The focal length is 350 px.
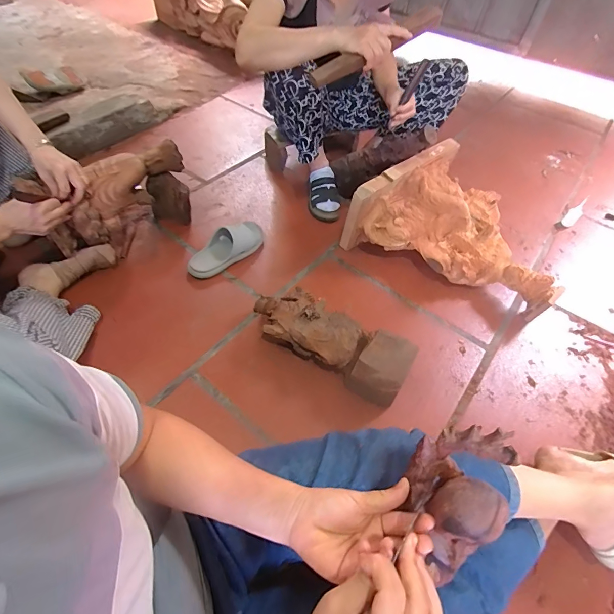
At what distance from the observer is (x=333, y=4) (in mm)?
904

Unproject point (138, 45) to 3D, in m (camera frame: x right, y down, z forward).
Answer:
(-0.903, -1.398, 1.868)

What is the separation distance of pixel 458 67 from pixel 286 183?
2.107 feet

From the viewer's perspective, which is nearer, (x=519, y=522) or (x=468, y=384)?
(x=519, y=522)

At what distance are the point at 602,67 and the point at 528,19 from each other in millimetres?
434

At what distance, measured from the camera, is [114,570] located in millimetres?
238

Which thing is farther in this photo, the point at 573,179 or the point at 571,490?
the point at 573,179

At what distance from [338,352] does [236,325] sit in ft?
0.904

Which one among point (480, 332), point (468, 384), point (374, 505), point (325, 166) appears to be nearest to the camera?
point (374, 505)

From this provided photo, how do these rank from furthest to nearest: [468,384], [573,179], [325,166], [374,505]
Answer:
[573,179] → [325,166] → [468,384] → [374,505]

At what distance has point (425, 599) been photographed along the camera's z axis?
0.261m

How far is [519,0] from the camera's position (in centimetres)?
174.7

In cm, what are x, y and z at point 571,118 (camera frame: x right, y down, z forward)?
(130.7, -93.3, 172.4)

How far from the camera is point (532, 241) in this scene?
44.25 inches

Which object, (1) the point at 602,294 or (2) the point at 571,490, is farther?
(1) the point at 602,294

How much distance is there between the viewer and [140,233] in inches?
39.57

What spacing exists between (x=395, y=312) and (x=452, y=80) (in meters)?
0.784

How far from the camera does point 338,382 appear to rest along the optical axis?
2.569 feet

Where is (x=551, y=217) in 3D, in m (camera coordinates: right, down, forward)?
(0.847, -0.310, 1.212)

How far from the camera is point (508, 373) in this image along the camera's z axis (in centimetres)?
83.1

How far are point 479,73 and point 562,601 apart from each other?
222.1 cm

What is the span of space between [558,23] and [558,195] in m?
1.111

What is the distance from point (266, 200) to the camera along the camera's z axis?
1169 mm
